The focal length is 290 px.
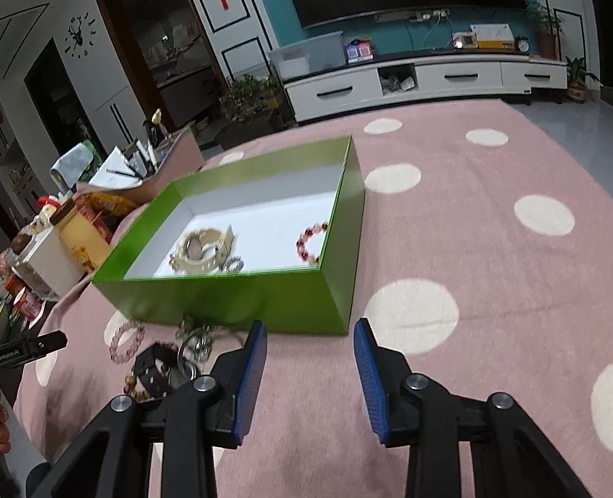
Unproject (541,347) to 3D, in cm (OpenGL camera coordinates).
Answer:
(16.1, -6.7, -14.4)

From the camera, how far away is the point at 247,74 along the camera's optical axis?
74.68 inches

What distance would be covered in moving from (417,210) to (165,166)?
1.616 feet

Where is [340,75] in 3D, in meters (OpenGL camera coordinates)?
(0.204, 1.076, -1.572)

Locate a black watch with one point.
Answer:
(158, 368)

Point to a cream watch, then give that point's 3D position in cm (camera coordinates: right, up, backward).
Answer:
[203, 249], at (-13.3, -0.1, -36.2)

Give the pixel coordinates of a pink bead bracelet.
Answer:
(127, 337)

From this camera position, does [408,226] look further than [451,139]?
No

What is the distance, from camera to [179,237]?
0.405 metres

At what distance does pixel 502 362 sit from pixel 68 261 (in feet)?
2.150

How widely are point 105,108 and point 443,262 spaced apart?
3225 millimetres

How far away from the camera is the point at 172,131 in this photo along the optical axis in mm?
2563

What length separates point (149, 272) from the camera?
348 millimetres

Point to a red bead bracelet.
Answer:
(310, 242)

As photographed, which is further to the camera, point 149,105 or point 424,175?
point 149,105

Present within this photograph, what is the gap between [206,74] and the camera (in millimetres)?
3291

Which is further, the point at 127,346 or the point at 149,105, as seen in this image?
the point at 149,105

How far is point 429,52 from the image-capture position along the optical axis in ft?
4.696

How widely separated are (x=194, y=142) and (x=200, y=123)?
3122 millimetres

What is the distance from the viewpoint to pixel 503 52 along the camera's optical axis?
48.35 inches

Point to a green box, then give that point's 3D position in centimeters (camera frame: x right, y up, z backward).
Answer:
(241, 299), at (-4.7, -3.6, -20.3)

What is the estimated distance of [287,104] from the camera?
1912 mm
